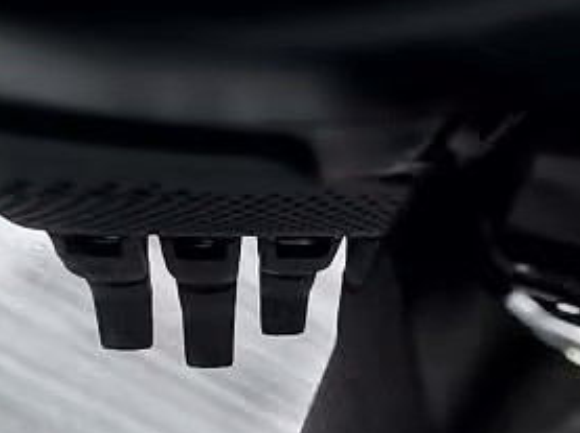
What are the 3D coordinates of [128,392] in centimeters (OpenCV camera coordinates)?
(-14.2, 15.5, 54.0)

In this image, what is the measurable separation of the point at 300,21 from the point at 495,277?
2.7cm

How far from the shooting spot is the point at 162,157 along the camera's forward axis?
0.223 ft

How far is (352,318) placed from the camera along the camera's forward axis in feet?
0.231

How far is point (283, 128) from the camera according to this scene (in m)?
0.063

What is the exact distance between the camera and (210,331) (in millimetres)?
203

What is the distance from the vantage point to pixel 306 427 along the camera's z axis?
0.078m

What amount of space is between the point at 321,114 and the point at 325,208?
21 millimetres

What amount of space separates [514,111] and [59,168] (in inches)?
1.87

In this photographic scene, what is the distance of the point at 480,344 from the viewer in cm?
5.5

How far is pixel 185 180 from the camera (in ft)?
0.241

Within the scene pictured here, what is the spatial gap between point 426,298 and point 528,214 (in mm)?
12

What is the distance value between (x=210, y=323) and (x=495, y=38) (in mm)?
156

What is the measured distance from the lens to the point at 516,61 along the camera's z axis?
0.181ft

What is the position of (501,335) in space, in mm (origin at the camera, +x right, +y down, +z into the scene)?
(18, 10, 54)

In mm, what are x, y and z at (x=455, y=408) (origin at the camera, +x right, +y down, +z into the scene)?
(15, 17, 56)

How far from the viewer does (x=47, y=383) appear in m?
0.525
